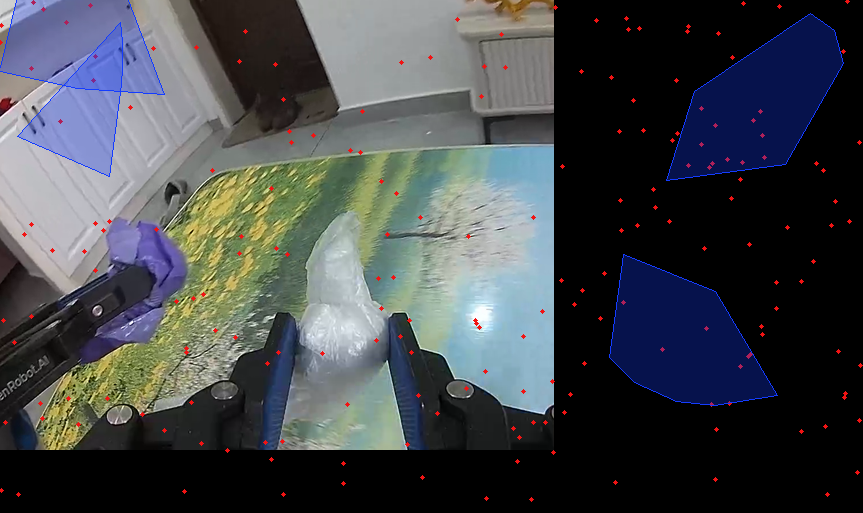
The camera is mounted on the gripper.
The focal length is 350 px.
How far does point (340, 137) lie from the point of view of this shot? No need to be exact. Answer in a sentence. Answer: Relative to the camera, point (340, 137) sits at a depth of 1.51 metres.
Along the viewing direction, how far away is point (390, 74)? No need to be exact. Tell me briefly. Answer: The photo places point (390, 74) at a depth of 1.30 metres.
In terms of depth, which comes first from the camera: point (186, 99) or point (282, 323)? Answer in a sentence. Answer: The nearer to the camera, of point (186, 99) and point (282, 323), is point (282, 323).
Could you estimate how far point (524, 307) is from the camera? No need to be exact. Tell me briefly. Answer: The depth of point (524, 307) is 0.18 metres.
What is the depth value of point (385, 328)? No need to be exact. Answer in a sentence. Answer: Relative to the camera, point (385, 328) sits at a depth of 0.11 metres.
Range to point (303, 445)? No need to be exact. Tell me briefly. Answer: The camera sees point (303, 445) at a depth of 0.18 metres.
